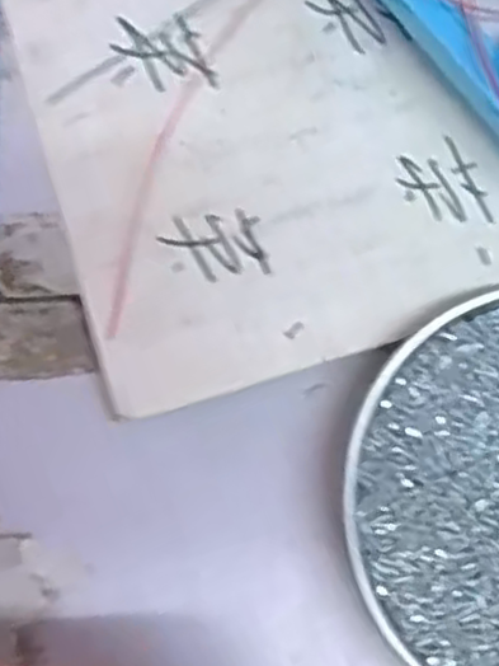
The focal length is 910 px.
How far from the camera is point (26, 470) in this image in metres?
0.313

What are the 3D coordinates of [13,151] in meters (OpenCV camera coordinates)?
(-0.081, -0.063, 0.326)

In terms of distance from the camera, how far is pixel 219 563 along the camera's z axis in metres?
0.306

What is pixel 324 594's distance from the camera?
30.2cm

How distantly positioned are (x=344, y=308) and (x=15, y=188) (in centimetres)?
12.0

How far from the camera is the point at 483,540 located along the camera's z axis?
28.9 centimetres

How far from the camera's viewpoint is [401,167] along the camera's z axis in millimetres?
323

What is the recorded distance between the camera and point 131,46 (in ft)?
1.095

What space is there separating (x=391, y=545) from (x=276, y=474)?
4.7 cm

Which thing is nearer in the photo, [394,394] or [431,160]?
[394,394]

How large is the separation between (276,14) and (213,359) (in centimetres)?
13.1

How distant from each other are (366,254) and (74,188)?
104 millimetres

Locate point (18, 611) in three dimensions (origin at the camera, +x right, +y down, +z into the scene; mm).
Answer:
(-72, 88, 303)

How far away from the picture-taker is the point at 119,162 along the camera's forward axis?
12.89 inches

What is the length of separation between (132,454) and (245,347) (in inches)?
2.05

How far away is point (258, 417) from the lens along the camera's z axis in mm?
314

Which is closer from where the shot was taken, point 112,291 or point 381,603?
point 381,603

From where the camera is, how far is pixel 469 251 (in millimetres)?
313

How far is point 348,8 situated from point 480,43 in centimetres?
5.5

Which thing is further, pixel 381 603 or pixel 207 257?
pixel 207 257

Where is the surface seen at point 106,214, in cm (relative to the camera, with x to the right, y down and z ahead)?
(-4.9, -4.1, 32.1)
